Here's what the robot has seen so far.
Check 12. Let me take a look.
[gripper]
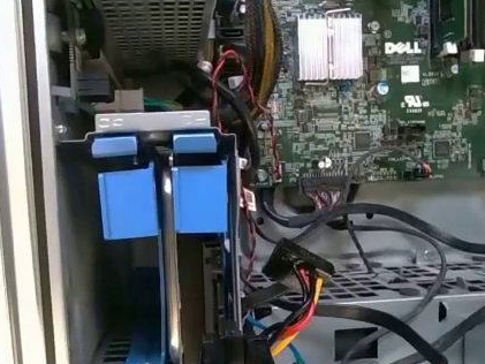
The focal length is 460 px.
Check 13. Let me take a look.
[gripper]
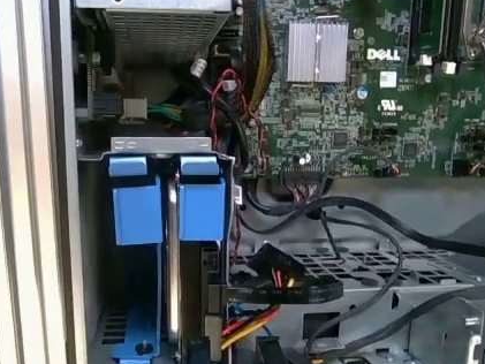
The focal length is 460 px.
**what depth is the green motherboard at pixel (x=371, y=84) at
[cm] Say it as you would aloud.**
Thirty-six centimetres

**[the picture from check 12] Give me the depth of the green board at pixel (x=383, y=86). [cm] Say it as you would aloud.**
Thirty-three centimetres

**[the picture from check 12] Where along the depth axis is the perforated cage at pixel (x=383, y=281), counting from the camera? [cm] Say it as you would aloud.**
Twenty-nine centimetres

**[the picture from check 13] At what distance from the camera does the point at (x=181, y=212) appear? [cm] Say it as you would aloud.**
Twenty centimetres

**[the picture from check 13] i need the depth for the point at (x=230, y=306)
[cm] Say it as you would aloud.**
Twenty-two centimetres

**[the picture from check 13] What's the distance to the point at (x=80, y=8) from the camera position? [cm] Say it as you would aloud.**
Eighteen centimetres

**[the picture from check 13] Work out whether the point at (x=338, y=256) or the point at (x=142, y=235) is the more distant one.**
The point at (x=338, y=256)

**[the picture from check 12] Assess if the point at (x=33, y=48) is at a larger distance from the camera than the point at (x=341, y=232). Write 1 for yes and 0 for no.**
0

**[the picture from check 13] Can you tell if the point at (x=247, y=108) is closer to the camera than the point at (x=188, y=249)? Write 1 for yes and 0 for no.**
0

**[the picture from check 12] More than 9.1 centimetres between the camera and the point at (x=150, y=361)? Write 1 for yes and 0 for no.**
1

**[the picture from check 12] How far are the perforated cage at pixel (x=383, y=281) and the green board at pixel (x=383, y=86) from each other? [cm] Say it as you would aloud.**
Thirteen centimetres

